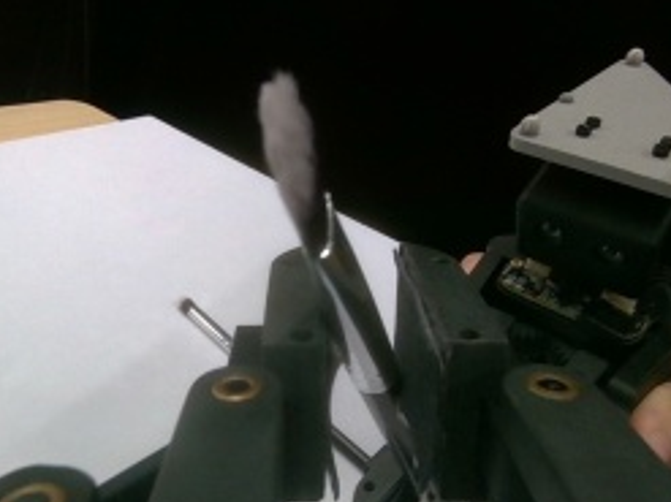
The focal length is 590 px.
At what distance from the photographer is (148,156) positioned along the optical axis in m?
0.51

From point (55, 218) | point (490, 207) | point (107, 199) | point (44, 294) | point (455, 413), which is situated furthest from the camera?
point (490, 207)

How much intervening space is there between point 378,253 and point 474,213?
0.58 metres

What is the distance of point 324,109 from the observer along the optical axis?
1099 mm

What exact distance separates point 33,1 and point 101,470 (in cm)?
128.1

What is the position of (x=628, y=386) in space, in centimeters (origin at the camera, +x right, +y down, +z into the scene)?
(8.6, 4.0, 17.6)

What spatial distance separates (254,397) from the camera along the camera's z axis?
0.223 feet

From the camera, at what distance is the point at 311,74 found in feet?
3.58

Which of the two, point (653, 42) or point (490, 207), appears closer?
point (653, 42)

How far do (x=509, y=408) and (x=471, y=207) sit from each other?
0.98 m

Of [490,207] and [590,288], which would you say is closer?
[590,288]

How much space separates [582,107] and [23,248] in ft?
1.02

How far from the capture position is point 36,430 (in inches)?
9.57

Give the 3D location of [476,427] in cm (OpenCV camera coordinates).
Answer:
(1.9, 2.3, 7.8)

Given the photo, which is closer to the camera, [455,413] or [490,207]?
[455,413]

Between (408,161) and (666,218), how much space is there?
89.6 cm

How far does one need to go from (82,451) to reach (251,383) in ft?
0.68

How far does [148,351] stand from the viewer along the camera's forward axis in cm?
30.5

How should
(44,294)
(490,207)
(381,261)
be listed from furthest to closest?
(490,207) → (381,261) → (44,294)

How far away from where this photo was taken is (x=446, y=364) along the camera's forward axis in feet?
0.25

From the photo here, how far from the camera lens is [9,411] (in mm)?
246

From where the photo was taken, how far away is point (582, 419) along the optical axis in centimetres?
6.6

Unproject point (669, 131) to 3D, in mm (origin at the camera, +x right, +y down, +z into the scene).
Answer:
(96, -34, 175)
